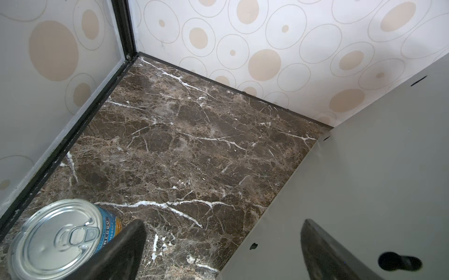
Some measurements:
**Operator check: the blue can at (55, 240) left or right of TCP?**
The answer is left.

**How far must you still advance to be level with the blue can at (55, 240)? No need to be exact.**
About 6cm.

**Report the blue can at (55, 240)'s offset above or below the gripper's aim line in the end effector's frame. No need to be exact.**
The gripper should go 10cm down.

